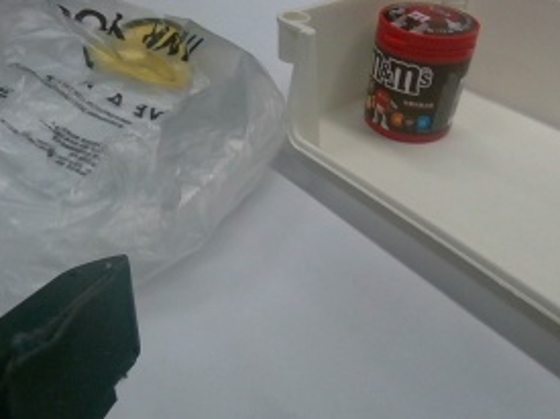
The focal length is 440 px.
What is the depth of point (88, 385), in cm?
6.9
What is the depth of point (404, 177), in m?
0.284
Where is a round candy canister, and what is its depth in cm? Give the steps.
Position in the image: (424, 33)
Opposite edges: (374, 61), (461, 82)
Apparent span = sqrt((461 - 374)^2 + (82 - 61)^2) = 89 px
Physical span: about 5.8 cm
Depth = focal length * physical span / apparent span = 440 * 5.8 / 89 = 28.7 cm
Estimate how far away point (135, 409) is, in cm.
17.2
